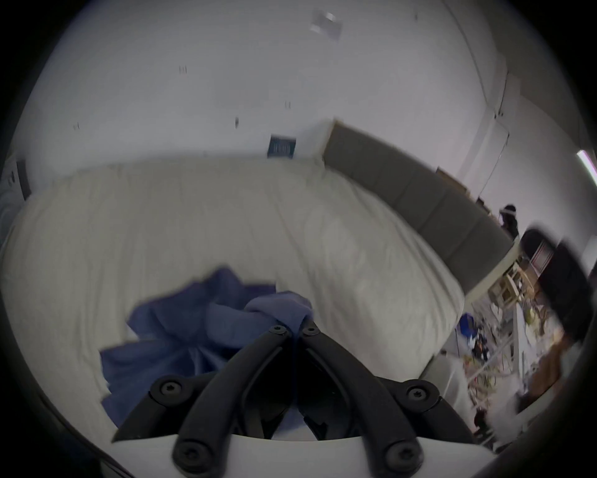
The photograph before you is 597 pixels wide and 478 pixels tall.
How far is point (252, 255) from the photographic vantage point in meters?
0.374

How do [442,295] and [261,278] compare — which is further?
[442,295]

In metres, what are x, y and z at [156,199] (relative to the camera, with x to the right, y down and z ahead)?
(-0.416, -0.117, 0.402)

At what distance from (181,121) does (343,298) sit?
1.029m

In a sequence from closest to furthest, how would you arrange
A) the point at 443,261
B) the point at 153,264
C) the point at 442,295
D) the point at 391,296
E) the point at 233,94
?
the point at 153,264 < the point at 391,296 < the point at 442,295 < the point at 443,261 < the point at 233,94

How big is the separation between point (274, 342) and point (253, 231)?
371mm

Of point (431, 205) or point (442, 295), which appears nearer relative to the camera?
point (442, 295)

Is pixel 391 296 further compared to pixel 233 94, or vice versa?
pixel 233 94

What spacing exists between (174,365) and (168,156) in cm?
93.8

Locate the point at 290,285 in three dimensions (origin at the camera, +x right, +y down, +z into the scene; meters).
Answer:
(-0.016, 0.093, 0.348)

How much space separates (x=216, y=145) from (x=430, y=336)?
3.974ft

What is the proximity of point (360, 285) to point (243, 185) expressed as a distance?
19.34 inches

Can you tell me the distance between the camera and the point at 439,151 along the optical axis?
6.142 ft

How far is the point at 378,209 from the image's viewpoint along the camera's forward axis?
68.9cm

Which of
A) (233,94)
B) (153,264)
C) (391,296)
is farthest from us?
(233,94)

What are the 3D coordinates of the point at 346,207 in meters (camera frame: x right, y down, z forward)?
(0.182, -0.123, 0.655)

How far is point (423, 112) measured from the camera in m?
1.240

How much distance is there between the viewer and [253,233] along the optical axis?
0.422 m

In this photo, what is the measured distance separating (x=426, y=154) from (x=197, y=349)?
2.783 m

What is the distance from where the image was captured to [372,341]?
11.85 inches

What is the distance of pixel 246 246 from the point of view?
1.264ft

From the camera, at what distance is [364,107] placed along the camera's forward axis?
3.355ft

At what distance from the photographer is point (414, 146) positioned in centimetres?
156.9
